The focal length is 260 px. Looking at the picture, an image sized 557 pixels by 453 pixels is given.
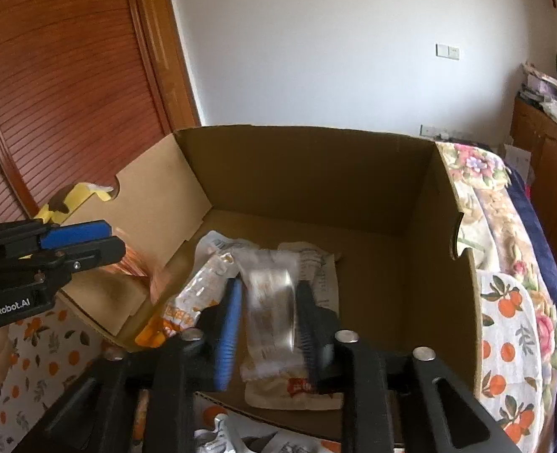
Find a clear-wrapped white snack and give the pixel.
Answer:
(274,310)

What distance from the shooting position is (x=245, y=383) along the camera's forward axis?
184 mm

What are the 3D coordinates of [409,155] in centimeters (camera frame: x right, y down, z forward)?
(12.3, -6.5, 21.4)

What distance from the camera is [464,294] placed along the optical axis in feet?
0.32

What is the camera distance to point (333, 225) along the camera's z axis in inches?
11.96

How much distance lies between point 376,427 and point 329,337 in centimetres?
3.9

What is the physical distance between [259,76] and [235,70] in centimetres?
19.9

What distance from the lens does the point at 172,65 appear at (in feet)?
5.12

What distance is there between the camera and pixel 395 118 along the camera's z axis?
1.59 metres

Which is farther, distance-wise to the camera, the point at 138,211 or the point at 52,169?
the point at 52,169

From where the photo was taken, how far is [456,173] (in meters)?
0.80

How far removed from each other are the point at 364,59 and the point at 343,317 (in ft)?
5.73

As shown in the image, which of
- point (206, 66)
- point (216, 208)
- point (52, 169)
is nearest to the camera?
point (216, 208)

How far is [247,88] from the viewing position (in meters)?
1.79

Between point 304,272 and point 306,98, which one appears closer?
point 304,272

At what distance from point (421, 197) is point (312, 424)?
0.22 metres

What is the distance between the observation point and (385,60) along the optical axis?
4.400ft

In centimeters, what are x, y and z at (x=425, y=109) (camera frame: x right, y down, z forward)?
(104.0, -80.4, 146.4)
